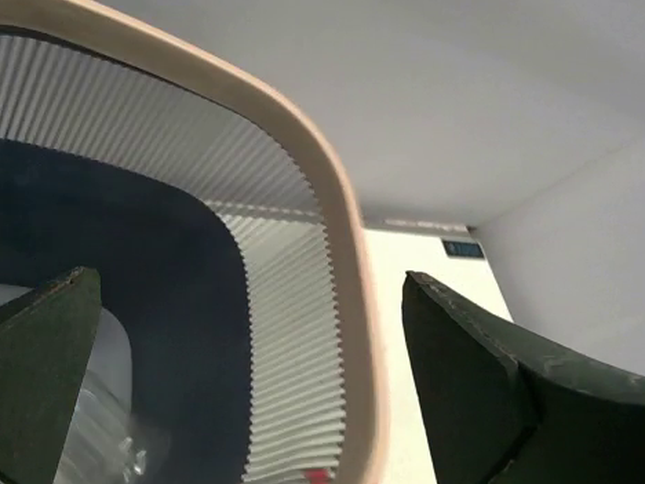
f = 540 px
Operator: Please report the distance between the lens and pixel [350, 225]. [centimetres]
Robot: 30.9 centimetres
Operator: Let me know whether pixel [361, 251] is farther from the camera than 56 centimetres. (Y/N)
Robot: N
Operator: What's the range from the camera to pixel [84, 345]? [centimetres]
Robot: 13.6 centimetres
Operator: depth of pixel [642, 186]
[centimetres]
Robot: 84.7 centimetres
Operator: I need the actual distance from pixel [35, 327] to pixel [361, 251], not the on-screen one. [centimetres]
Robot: 21.2 centimetres
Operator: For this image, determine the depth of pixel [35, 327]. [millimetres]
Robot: 107 millimetres
